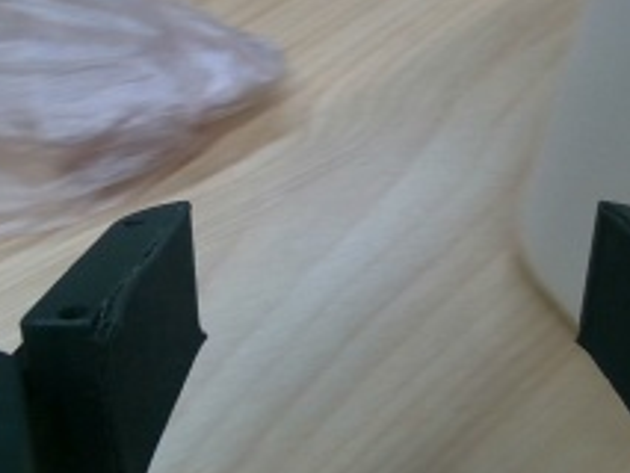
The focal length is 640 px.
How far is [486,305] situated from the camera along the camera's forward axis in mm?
166

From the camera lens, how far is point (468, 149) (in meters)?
0.194

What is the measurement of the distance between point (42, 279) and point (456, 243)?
11.3 centimetres

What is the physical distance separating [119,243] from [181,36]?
0.418ft

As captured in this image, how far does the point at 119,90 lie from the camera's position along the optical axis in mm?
195

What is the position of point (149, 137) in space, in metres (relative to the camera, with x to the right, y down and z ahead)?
(-0.050, -0.030, 0.199)

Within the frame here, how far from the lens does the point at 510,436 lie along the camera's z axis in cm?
14.8

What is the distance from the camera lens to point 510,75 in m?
0.210

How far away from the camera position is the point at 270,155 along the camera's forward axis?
196mm

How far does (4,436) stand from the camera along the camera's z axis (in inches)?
2.46

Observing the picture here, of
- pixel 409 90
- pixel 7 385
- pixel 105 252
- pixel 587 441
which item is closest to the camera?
pixel 7 385

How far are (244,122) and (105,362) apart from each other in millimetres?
139

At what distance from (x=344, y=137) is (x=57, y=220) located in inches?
3.44

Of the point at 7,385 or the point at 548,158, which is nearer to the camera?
the point at 7,385

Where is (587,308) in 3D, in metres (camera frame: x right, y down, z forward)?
(0.047, 0.012, 0.108)

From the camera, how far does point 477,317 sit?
165mm

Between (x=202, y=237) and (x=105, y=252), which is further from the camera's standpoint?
(x=202, y=237)

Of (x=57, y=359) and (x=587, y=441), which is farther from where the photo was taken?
(x=587, y=441)

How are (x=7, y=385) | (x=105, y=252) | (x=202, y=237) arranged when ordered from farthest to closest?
(x=202, y=237) → (x=105, y=252) → (x=7, y=385)

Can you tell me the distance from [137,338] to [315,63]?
0.153 meters

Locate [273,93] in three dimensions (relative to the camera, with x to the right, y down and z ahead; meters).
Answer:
(-0.013, -0.047, 0.210)

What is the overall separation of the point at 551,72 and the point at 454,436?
0.127 metres

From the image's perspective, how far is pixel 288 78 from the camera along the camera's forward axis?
0.700 feet
